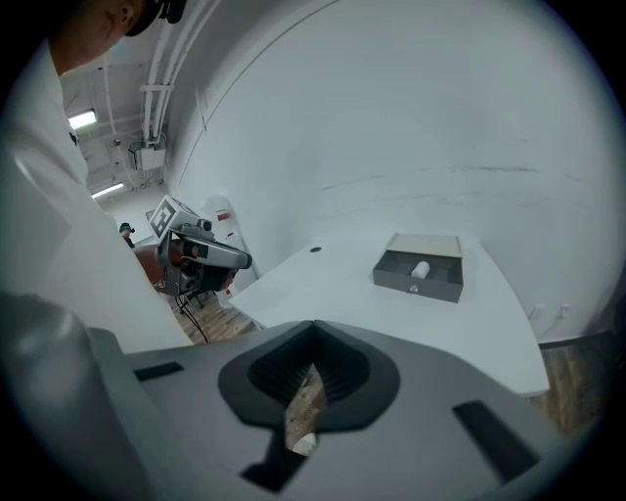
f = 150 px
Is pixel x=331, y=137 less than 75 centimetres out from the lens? Yes
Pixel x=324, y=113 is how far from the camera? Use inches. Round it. 20 inches
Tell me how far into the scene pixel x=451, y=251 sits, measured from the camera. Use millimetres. 315 millimetres
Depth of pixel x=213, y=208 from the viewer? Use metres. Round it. 1.07 metres
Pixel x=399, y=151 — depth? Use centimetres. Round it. 44 centimetres
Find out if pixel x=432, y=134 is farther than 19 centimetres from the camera Yes
